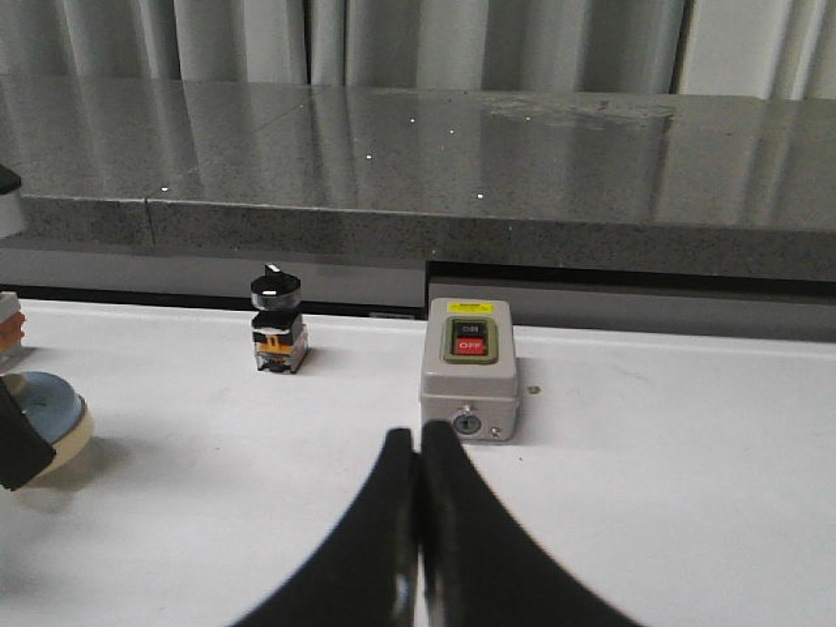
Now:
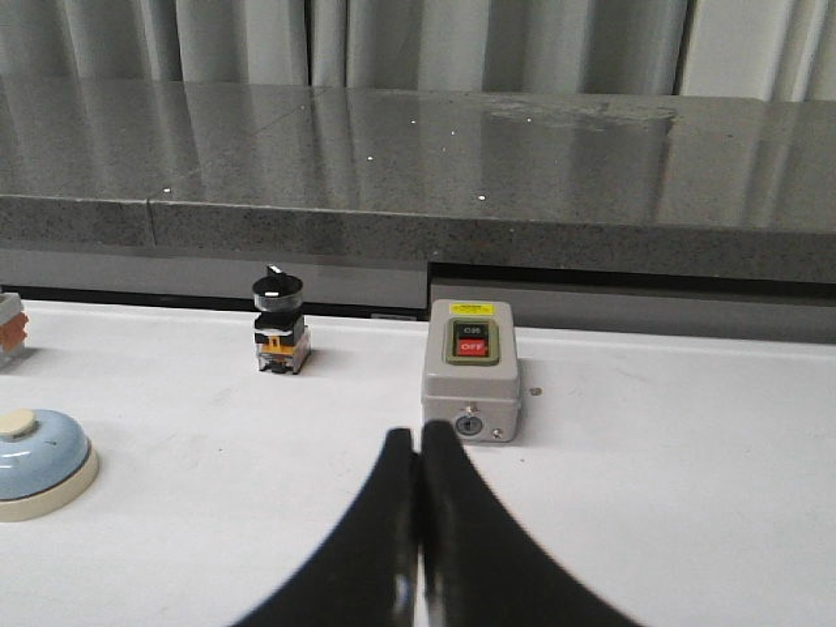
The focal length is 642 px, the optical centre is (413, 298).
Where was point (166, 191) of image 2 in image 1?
[164, 190]
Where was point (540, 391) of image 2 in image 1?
[538, 389]
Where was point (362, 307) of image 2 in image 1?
[360, 306]
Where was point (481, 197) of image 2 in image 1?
[480, 196]
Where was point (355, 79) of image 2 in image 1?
[354, 77]
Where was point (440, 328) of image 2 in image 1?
[439, 327]
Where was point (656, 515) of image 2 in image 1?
[655, 514]
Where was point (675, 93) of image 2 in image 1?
[674, 91]
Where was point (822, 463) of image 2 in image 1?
[821, 461]
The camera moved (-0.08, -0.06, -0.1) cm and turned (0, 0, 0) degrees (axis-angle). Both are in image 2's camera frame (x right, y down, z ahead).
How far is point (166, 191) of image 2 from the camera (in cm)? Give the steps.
Match in image 1: (164, 190)
Lens distortion: small
Without the rotation = (164, 190) rotated by (0, 0, 0) degrees = (164, 190)
Disparity in x = 164 - 166 = -2 px, too small to triangulate
Estimated depth ≈ 53.3 cm
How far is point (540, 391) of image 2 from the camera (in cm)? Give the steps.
Match in image 1: (538, 389)
Lens distortion: small
Without the rotation = (538, 389) rotated by (0, 0, 0) degrees = (538, 389)
Disparity in x = 538 - 540 = -2 px, too small to triangulate
Estimated depth ≈ 44.9 cm
